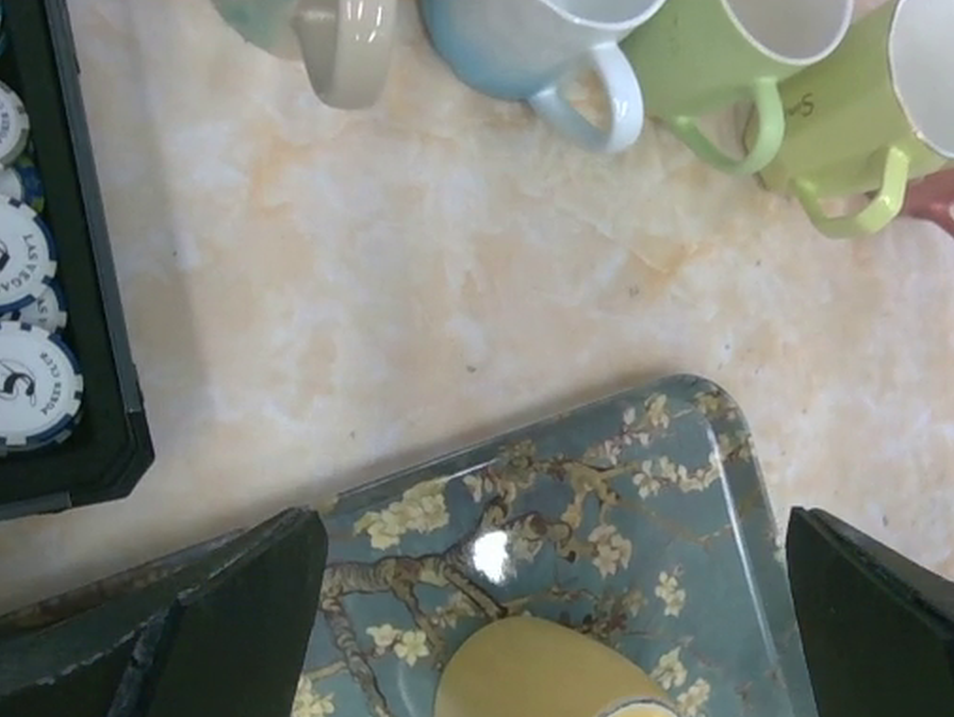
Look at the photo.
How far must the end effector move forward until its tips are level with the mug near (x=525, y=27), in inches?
roughly 9.8 inches
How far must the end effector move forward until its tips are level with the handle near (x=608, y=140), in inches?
roughly 9.2 inches
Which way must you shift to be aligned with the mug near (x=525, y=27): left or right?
left
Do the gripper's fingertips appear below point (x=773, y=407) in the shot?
yes
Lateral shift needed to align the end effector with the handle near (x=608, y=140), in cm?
2.3 centimetres right
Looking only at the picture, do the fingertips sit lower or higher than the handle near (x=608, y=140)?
lower
